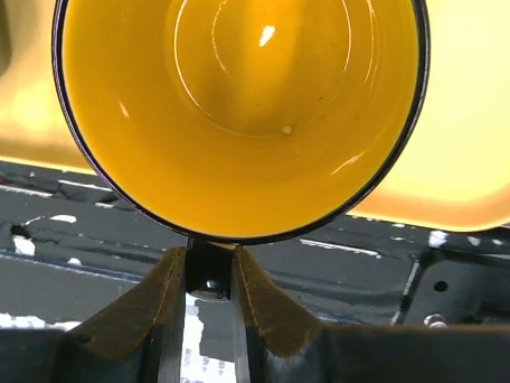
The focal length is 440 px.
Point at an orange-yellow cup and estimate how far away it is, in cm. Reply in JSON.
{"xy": [242, 71], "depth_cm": 15.6}
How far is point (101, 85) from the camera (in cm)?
12.2
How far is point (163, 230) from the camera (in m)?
0.226
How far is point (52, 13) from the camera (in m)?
0.187
